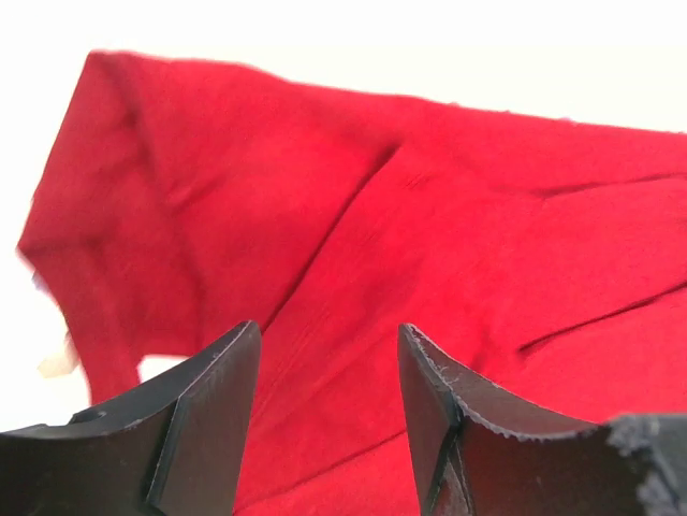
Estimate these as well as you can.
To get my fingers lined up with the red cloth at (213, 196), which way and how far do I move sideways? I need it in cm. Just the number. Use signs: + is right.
-5.8
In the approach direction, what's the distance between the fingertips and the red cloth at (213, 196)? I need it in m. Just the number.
0.078
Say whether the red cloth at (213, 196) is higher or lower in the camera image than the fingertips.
higher
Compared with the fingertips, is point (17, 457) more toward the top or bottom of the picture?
bottom
